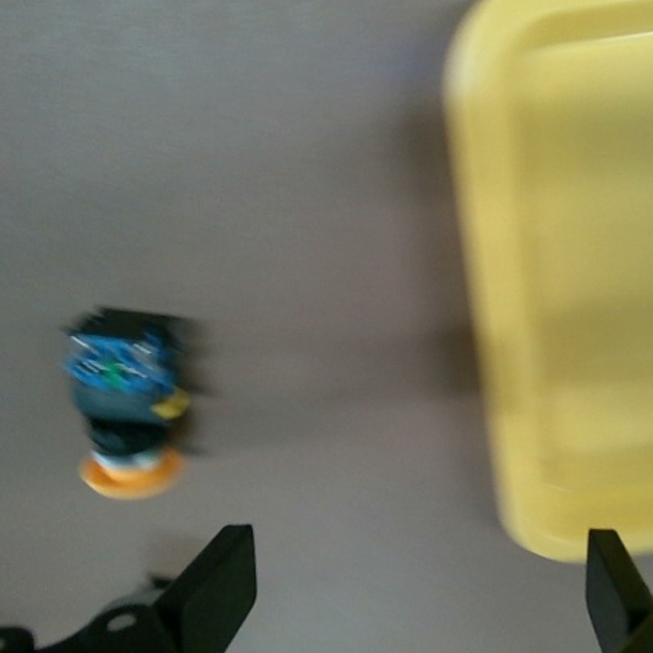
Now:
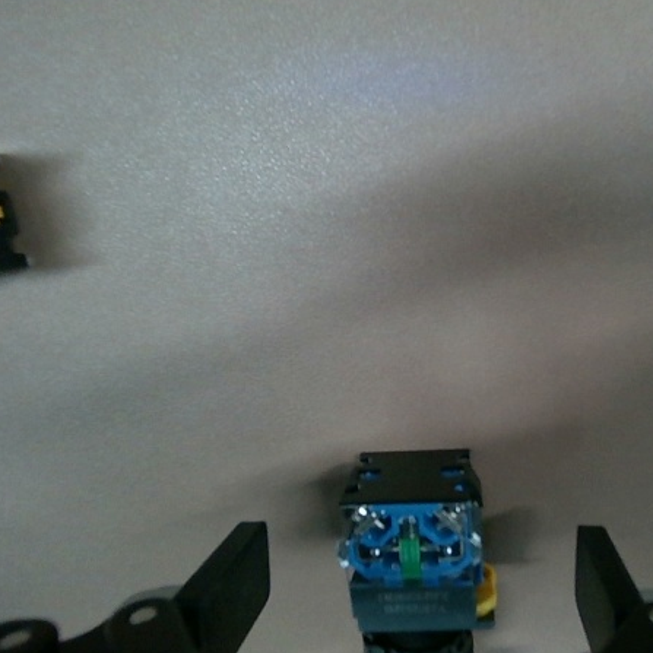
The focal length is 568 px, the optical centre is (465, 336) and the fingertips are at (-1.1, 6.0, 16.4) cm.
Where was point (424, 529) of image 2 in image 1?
[126, 359]
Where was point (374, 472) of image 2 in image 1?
[101, 320]
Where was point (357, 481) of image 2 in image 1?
[88, 324]
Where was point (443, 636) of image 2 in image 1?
[138, 426]
